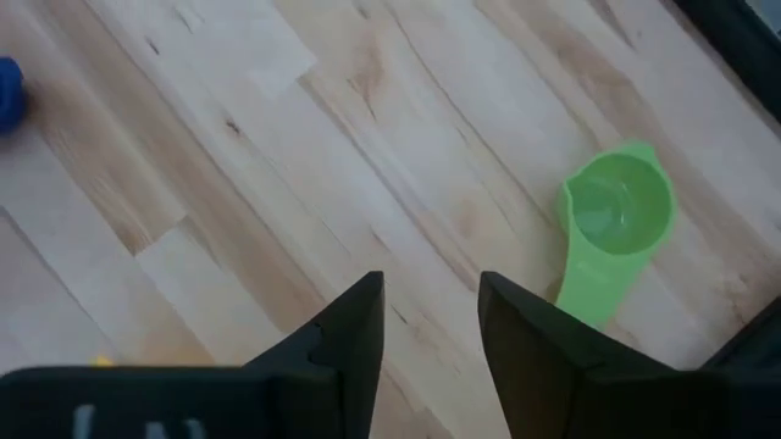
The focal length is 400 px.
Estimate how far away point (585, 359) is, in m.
0.061
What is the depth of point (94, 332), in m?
0.247
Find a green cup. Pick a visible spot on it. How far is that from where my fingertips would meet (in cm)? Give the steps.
Where the fingertips would meet: at (436, 291), depth ≈ 10.9 cm
Green cup: at (616, 196), depth ≈ 26.1 cm
Ahead = object depth - fingertip depth = 26.1 - 10.9 = 15.2 cm
Right of the fingertips ≈ 13.4 cm
Down from the fingertips ≈ -3.6 cm
Straight-line distance = √(ahead² + right² + down²) = √(15.2² + 13.4² + (-3.6)²) = 20.6 cm
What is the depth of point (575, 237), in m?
0.232
